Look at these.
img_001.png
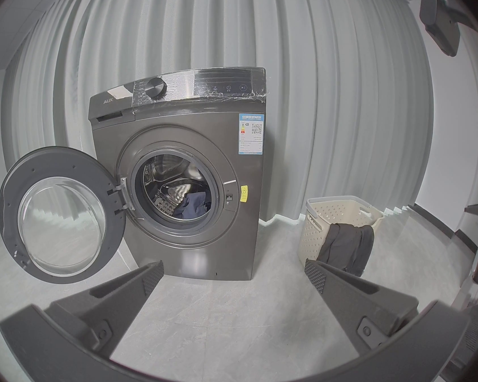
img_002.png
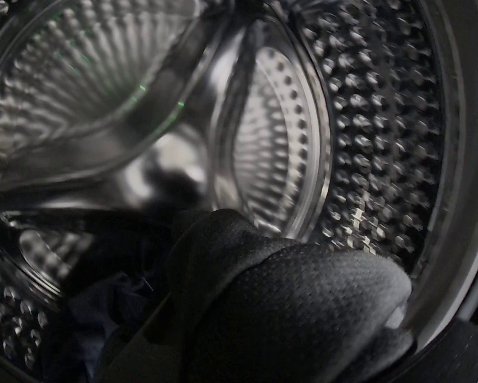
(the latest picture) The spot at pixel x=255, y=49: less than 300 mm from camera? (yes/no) Yes.
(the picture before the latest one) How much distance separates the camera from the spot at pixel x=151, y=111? Around 342 mm.
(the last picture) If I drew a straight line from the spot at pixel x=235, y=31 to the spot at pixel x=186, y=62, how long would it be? Around 88 mm.
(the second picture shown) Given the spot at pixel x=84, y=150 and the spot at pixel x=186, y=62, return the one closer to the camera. The spot at pixel x=84, y=150.
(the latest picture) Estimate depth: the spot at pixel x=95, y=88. Around 124 mm.
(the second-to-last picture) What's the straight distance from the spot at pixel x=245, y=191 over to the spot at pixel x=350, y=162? Around 990 mm.
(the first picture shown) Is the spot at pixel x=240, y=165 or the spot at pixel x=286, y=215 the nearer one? The spot at pixel x=240, y=165.
